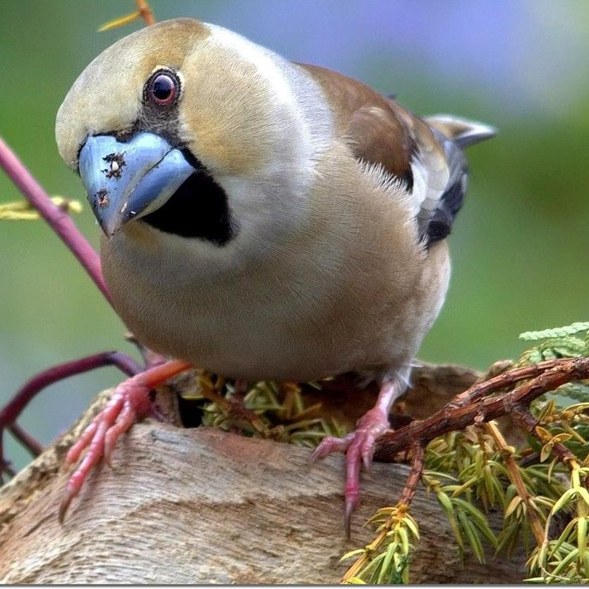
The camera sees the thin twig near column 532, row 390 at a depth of 32 cm.
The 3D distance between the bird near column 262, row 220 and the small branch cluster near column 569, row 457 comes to 9 cm.
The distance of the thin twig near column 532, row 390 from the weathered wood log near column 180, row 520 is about 9 cm.
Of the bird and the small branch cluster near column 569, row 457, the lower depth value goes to the small branch cluster.
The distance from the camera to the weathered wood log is 36 cm.
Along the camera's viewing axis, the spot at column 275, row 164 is 38 cm out.
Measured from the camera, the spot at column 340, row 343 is 39 cm away.
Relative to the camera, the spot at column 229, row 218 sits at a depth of 37 cm.
